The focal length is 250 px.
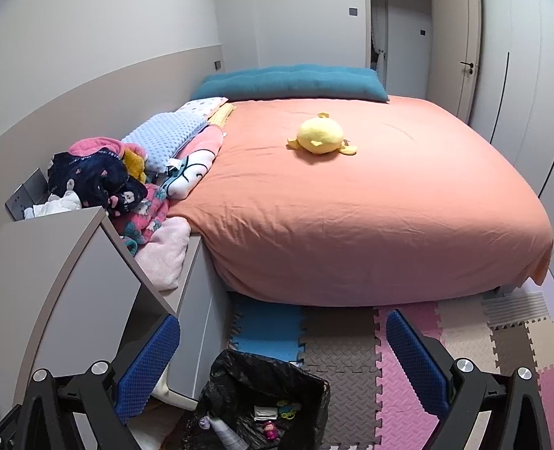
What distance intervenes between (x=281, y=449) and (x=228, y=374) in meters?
0.311

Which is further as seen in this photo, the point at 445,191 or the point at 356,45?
the point at 356,45

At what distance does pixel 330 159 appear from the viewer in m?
0.908

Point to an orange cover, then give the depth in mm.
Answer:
[363, 214], 700 mm

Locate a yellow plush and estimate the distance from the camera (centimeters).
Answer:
[320, 136], 89.1 centimeters

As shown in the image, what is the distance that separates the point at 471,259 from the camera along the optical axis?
2.275ft

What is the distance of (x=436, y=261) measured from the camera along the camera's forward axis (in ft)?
2.350

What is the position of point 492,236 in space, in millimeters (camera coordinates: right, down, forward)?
(753, 22, 637)

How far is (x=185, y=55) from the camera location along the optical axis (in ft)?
4.798

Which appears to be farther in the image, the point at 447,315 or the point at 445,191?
the point at 447,315

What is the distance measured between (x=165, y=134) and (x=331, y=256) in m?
0.735

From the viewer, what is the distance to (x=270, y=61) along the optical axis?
230.6 cm

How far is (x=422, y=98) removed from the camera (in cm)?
297.0

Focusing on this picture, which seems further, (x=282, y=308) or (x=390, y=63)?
(x=390, y=63)

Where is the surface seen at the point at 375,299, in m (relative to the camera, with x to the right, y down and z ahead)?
(0.368, 0.276, 0.859)

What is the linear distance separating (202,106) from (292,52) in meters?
1.593

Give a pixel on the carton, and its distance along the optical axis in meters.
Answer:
(227, 433), 0.522 meters

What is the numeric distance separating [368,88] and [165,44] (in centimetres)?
140.4

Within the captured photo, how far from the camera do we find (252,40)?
2146mm

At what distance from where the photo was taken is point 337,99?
1558mm
